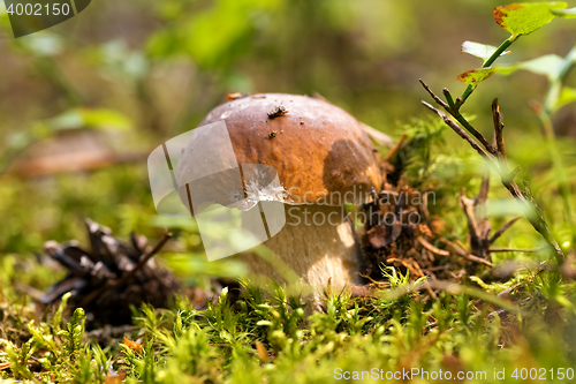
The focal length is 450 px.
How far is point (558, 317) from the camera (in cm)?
12.5
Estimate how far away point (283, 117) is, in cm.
14.8
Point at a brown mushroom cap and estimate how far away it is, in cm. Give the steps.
Position in the image: (297, 147)
Edge pixels: (203, 121), (378, 170)
Apparent size = sqrt((378 - 203)^2 + (170 - 121)^2) = 182 px
True size ≈ 5.9 cm
Distance from the camera = focal length * true size / apparent size = 450 * 5.9 / 182 = 14.6 cm
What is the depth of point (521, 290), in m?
0.14
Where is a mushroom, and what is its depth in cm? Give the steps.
Position in the image: (301, 177)
Edge pixels: (236, 100), (361, 280)
Apparent size = sqrt((361 - 236)^2 + (280 - 100)^2) = 219 px
True size ≈ 7.3 cm
Distance from the camera = focal length * true size / apparent size = 450 * 7.3 / 219 = 15.0 cm
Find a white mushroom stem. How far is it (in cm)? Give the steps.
Position in the image: (312, 249)
Edge pixels: (240, 255), (358, 248)
Apparent size = sqrt((358 - 240)^2 + (255 - 248)^2) = 118 px
True size ≈ 4.3 cm
Distance from the camera = focal length * true size / apparent size = 450 * 4.3 / 118 = 16.4 cm
